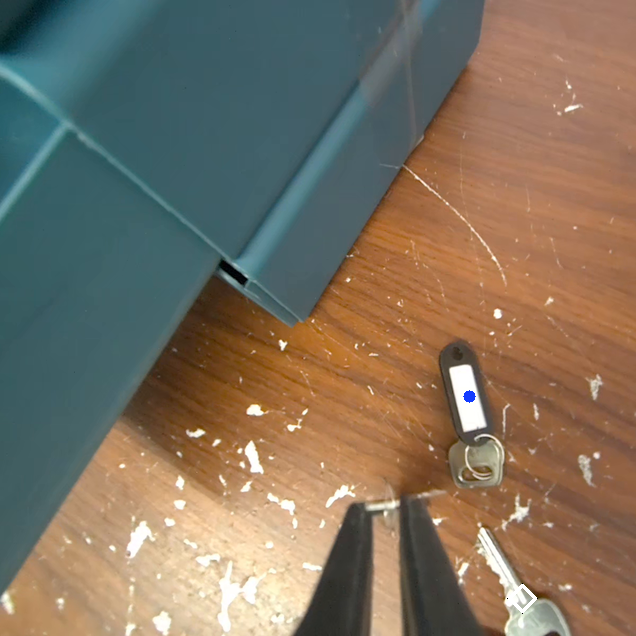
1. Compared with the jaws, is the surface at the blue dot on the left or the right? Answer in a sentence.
With respect to the fingers, the surface at the blue dot is located on the right.
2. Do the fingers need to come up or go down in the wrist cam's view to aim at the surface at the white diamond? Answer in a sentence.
For the fingers to point right at the surface at the white diamond, the wrist-cam view says move down.
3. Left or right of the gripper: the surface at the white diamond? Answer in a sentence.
To reach the surface at the white diamond, the hand has to go right.
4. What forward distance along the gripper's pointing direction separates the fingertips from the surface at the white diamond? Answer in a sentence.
The surface at the white diamond lies ahead of the gripper tips, along the gripper axis, by 2.9 cm.
